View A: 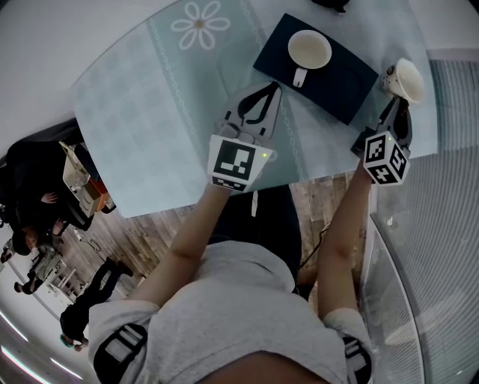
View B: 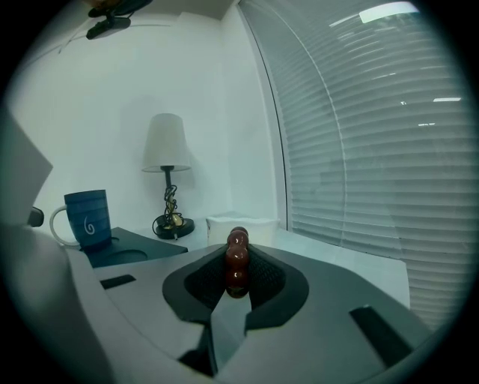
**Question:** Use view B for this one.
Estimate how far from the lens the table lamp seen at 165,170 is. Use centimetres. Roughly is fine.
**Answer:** Roughly 32 cm.

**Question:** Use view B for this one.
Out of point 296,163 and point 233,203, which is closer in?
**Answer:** Point 296,163.

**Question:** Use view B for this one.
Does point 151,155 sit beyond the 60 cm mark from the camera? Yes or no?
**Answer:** No.

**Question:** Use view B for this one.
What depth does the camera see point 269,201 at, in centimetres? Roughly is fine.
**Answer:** Roughly 36 cm.

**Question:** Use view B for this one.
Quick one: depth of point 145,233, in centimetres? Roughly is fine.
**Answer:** Roughly 32 cm.

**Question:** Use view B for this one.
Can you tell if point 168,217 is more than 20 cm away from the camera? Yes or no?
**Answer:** Yes.

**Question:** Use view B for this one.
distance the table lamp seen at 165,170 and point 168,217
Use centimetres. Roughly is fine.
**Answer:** Roughly 15 cm.

